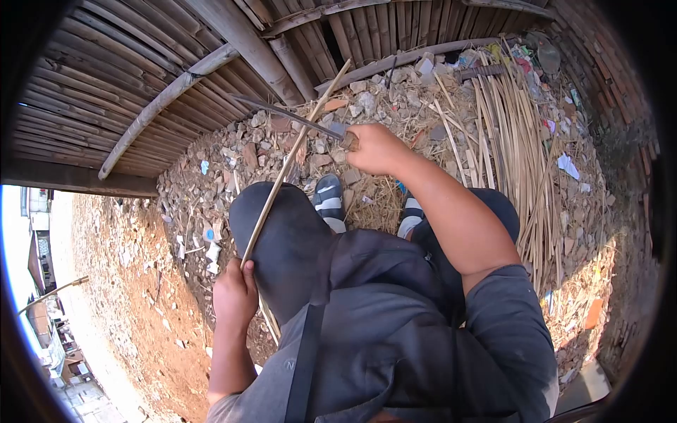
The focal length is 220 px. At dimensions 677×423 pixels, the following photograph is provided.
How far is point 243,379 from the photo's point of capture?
257 millimetres

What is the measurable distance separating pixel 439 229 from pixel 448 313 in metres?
0.173

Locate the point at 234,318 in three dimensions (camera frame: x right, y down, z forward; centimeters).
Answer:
(-16.4, 17.9, 29.1)

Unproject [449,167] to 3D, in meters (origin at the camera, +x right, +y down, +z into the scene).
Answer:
(0.413, -0.149, 0.698)

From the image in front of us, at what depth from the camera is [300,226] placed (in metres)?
0.402

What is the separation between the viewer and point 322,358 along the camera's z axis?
0.706 ft

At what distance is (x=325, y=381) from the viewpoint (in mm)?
178

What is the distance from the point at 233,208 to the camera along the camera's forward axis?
0.392 meters

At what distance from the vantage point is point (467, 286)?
0.272 meters

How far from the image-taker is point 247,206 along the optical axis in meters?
0.370

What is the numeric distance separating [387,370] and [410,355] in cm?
3.3

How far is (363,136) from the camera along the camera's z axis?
342 millimetres

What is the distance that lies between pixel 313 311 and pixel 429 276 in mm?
213

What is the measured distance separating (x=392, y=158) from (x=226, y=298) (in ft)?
1.143

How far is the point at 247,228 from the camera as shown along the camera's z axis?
0.363 m

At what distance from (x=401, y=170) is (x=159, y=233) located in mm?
1298

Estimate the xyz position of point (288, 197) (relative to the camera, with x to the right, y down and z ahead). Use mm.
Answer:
(-90, -21, 404)

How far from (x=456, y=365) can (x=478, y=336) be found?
0.064 metres
